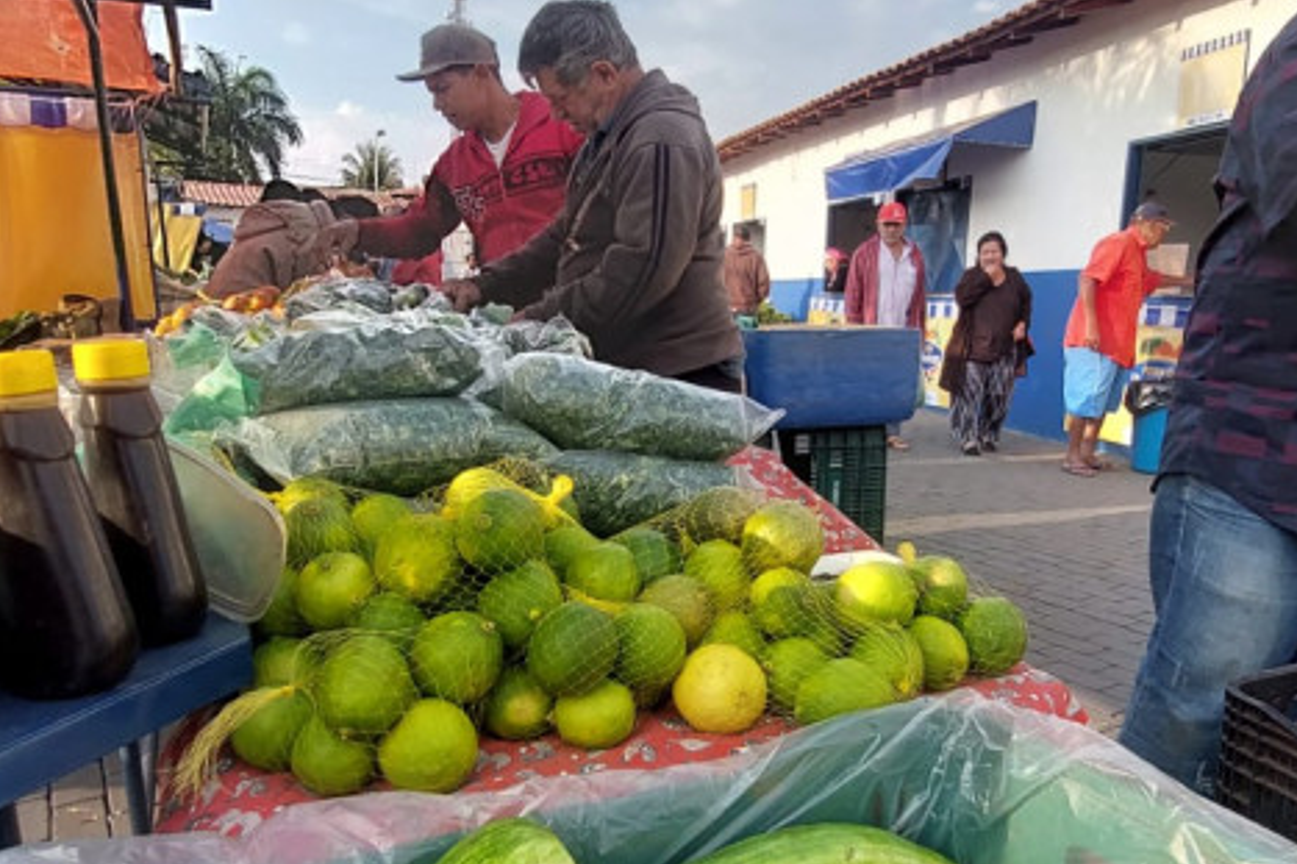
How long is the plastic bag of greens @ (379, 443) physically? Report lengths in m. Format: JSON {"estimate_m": 0.39}
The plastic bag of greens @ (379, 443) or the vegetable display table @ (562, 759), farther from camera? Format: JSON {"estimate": "plastic bag of greens"}
